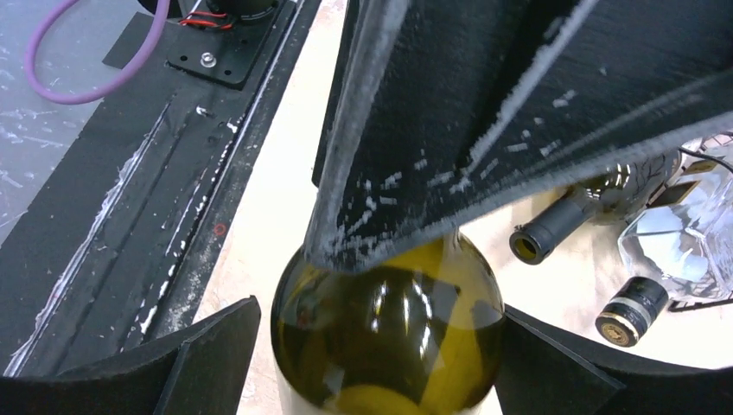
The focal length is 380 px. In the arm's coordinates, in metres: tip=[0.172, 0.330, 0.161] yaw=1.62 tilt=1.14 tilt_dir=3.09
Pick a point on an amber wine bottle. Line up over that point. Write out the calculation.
Amber wine bottle: pixel (388, 332)
Spot straight below the gripper: (367, 304)
Offset right in the image ~ -0.007 m (as if seen from straight overhead; perspective puts the point's pixel right of the landing spot)
Offset up in the image ~ -0.016 m
Image right, in the arm's axes = (cos(yaw), sin(yaw)) = (cos(1.62), sin(1.62)) = (-0.049, 0.999)
Image up, in the arm's axes = (-sin(yaw), cos(yaw)) = (-0.999, -0.049)
Move = offset right * image right + offset up * image up = -0.007 * (-0.049, 0.999) + (-0.016) * (-0.999, -0.049) = (0.016, -0.006) m
Target = tip + move = (0.172, 0.330) + (0.016, -0.006) = (0.188, 0.324) m
Length of the move = sqrt(0.016**2 + (-0.006)**2) = 0.017 m
Lined up before the move (within 0.02 m)? 0.017 < 0.02, so yes
